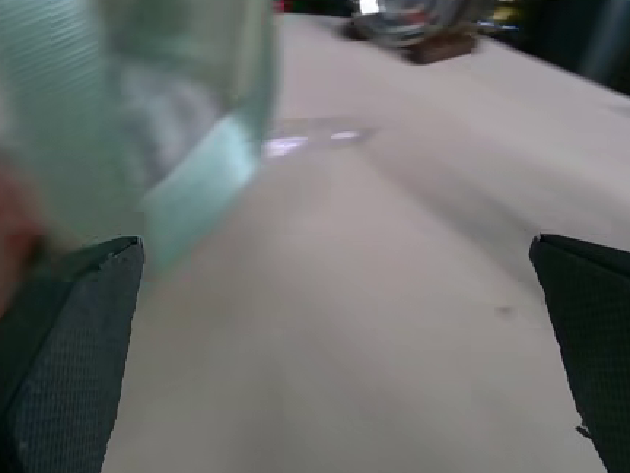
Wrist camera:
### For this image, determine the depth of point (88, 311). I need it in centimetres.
~7.6 cm

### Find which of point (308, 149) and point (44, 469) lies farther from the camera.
point (308, 149)

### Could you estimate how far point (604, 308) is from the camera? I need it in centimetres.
~8.5 cm

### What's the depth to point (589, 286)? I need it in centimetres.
~8.9 cm

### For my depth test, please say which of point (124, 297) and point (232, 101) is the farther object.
point (232, 101)

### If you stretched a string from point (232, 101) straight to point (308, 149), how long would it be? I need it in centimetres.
~16.1 cm

